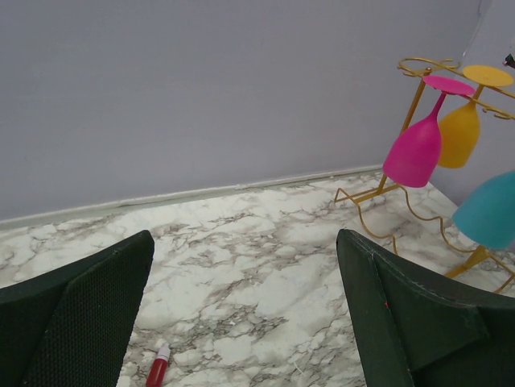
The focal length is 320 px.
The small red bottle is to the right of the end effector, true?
No
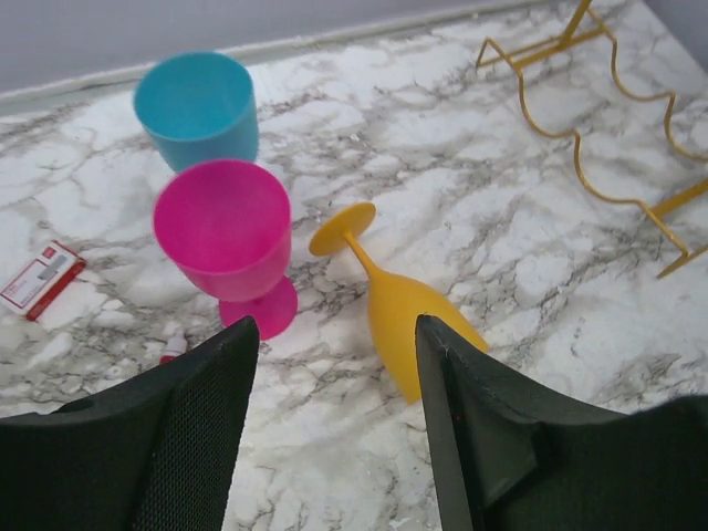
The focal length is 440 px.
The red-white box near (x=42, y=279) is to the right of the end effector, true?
No
